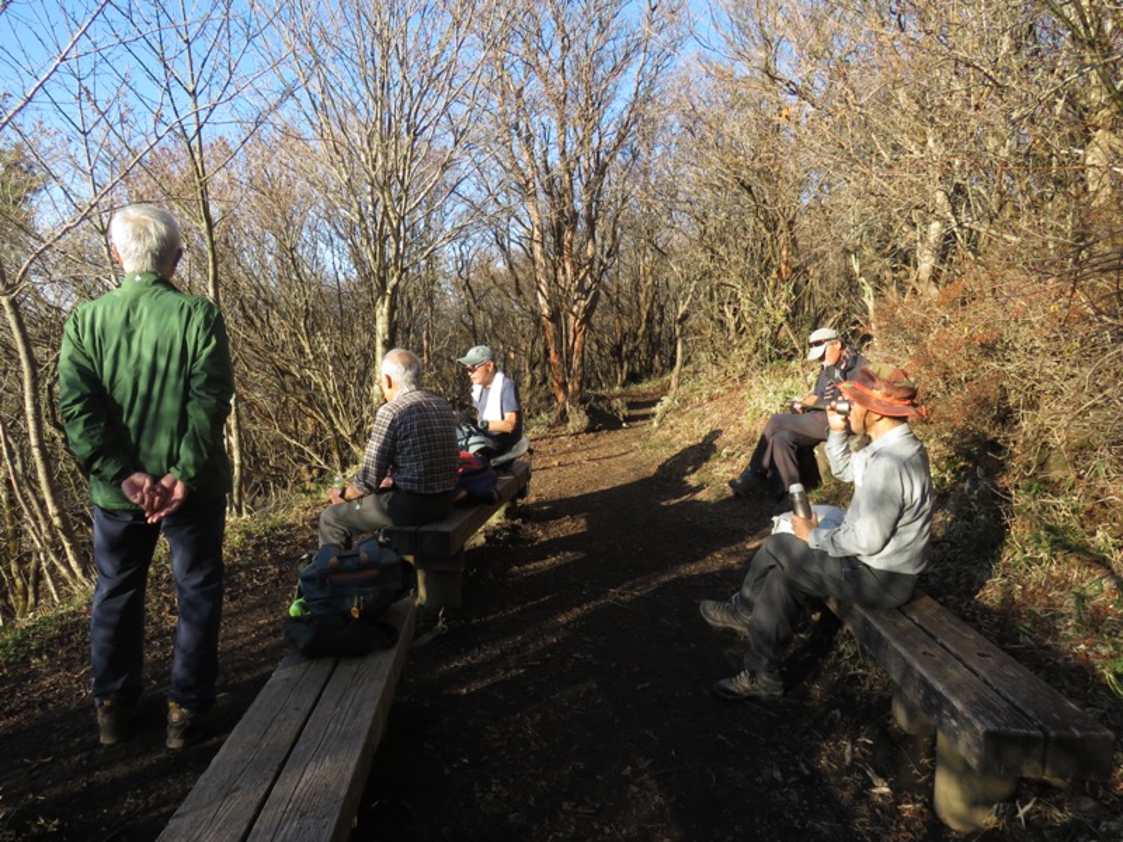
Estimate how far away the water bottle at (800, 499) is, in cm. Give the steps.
Edges: (795, 483), (804, 519)
True size ≈ 18.8 cm
Apparent size = √((804 - 795)² + (519 - 483)²) = 37 px
Focal length ≈ 690 px
Distance from the camera = focal length × true size / apparent size = 690 × 18.8 / 37 = 350.6 cm
